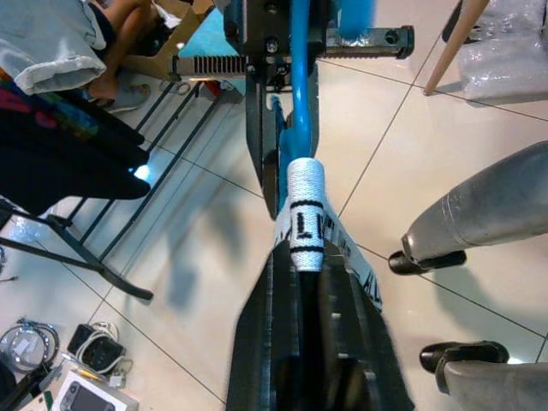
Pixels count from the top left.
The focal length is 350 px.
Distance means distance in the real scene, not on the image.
Q1. Please compute the straight-line distance between the spot at (82, 299) and the spot at (128, 336).
A1. Roughly 8.5 inches.

Q2. How far are the spot at (354, 52) and the spot at (154, 358) from each other?
A2. Roughly 42.1 inches.

Q3. How far apart are the spot at (409, 288) and the spot at (229, 159) in real space, point to point?
A3. Roughly 27.3 inches.

Q4. What distance is the spot at (409, 288) from the camera at?
A4. Roughly 35.7 inches.

Q5. Where along the depth axis is the spot at (154, 358), counting from the camera?
A5. Roughly 39.8 inches.

